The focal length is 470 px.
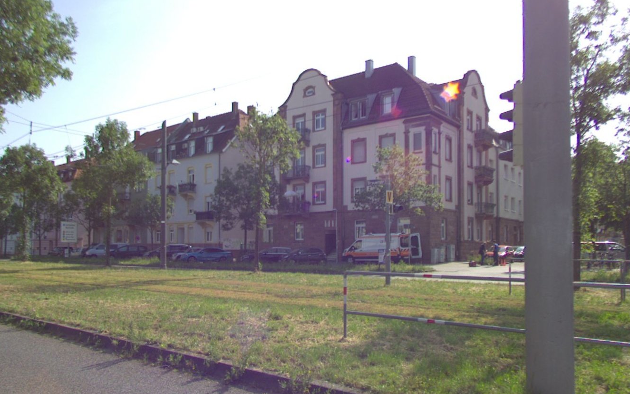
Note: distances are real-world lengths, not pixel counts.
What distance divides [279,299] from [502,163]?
48577mm

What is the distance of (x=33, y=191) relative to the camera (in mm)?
35706

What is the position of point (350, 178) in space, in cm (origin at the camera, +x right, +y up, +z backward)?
(313, 162, -4328)

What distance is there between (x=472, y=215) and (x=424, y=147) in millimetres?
10381

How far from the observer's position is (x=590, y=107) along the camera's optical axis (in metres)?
14.7

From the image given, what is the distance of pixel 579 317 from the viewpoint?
8797mm

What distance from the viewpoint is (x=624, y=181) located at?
2429cm

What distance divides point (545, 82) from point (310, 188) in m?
41.5

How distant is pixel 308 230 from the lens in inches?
1786

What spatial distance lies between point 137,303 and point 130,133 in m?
23.7

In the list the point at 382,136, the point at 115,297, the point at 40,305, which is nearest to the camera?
the point at 40,305

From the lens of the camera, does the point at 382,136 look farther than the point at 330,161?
No

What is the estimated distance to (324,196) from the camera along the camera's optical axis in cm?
4449

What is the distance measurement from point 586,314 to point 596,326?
143 cm

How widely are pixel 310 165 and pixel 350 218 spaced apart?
21.5ft

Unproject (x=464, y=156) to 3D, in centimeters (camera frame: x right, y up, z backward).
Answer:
(1356, 352, -4499)

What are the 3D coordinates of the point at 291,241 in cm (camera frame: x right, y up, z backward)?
(-239, -420, -4650)

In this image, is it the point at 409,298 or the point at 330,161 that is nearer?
the point at 409,298

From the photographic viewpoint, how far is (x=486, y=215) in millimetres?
46478

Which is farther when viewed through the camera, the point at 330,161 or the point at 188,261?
the point at 330,161

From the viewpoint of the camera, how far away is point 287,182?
154 ft

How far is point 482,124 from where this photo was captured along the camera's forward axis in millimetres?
49597

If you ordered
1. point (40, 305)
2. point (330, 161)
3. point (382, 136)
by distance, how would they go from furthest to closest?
point (330, 161) → point (382, 136) → point (40, 305)
